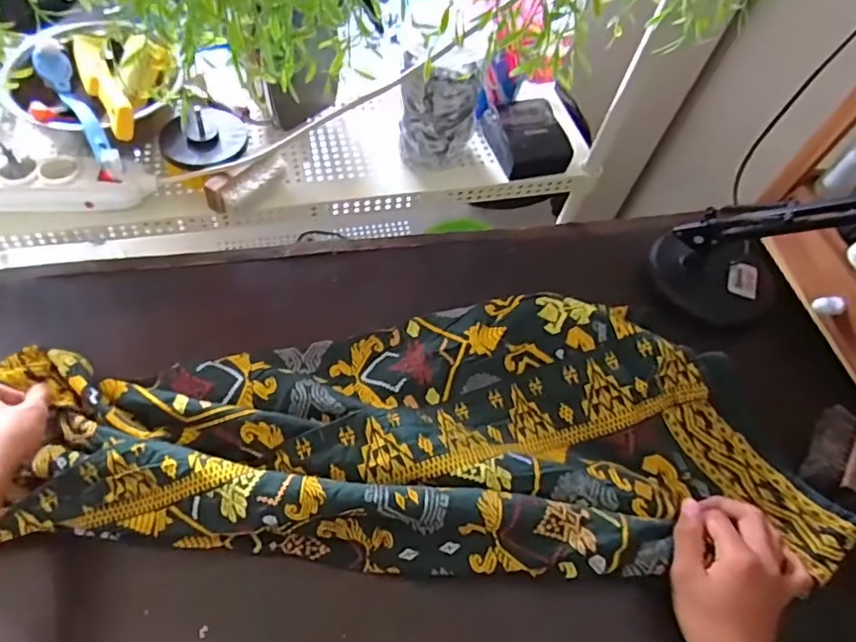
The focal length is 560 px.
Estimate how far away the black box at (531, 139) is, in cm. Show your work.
Endpoints: (536, 98), (536, 177)
Physical size ≈ 9.4 cm
Size in pixels = 177 - 98 = 79 px
Distance from the camera = focal length * physical size / size in pixels = 560 * 9.4 / 79 = 66.6 cm
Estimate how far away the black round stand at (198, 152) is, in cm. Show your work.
Endpoints: (159, 147), (248, 128)
Physical size ≈ 10.4 cm
Size in pixels = sqrt((248 - 159)^2 + (147 - 128)^2) = 91 px
Distance from the camera = focal length * physical size / size in pixels = 560 * 10.4 / 91 = 64.0 cm
